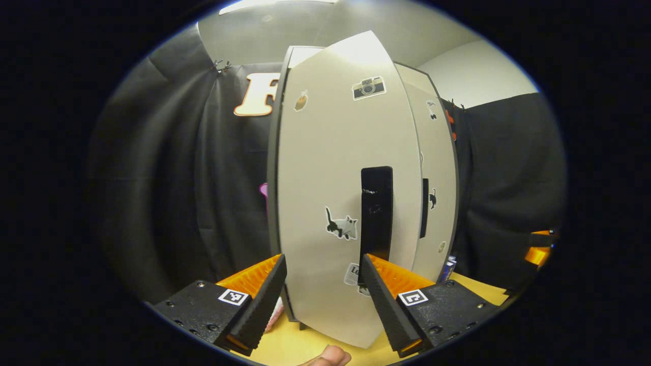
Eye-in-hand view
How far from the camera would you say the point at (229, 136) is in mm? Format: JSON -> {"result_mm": 603}
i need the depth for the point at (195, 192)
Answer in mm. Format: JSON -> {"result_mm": 518}
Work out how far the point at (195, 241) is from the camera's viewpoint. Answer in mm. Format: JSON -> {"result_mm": 455}
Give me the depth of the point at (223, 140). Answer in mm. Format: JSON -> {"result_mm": 598}
